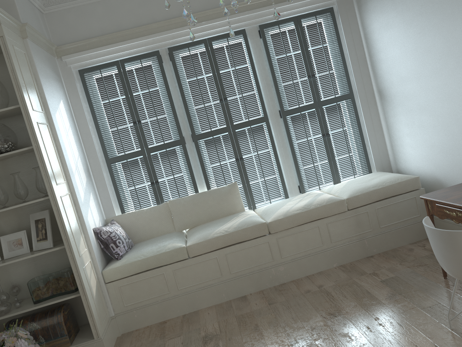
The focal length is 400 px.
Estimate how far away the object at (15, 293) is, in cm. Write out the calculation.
Opposite edges: (13, 284), (17, 307)
Real span ≈ 20.0 cm
Span in the image = √((17 − 13)² + (307 − 284)²) = 23 px
Distance = focal length × real span ÷ span in the image = 400 × 20.0 ÷ 23 = 347.8 cm
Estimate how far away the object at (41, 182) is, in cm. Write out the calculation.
Opposite edges: (36, 166), (45, 195)
Real span ≈ 25.0 cm
Span in the image = √((45 − 36)² + (195 − 166)²) = 30 px
Distance = focal length × real span ÷ span in the image = 400 × 25.0 ÷ 30 = 333.3 cm
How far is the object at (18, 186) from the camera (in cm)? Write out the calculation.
Opposite edges: (16, 172), (23, 201)
Real span ≈ 24.8 cm
Span in the image = √((23 − 16)² + (201 − 172)²) = 30 px
Distance = focal length × real span ÷ span in the image = 400 × 24.8 ÷ 30 = 330.7 cm
